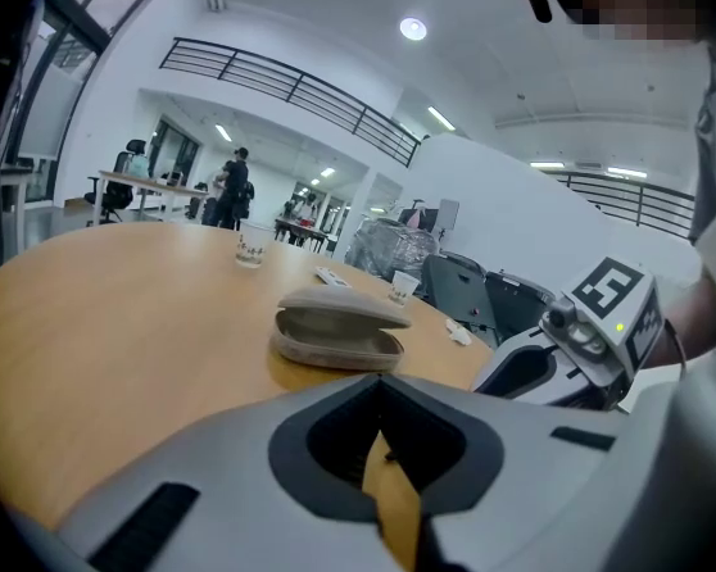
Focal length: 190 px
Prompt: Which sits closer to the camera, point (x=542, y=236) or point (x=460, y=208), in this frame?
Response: Point (x=542, y=236).

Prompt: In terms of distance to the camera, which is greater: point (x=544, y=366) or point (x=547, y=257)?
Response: Point (x=547, y=257).

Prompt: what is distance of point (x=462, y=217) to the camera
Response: 227 cm.

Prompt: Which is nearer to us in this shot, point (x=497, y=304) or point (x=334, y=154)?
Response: Point (x=497, y=304).

